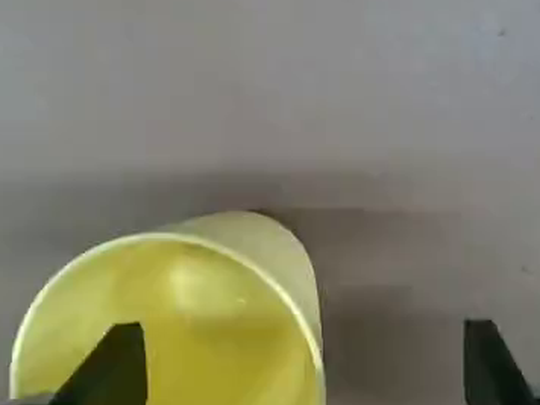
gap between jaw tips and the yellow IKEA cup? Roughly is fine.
3 inches
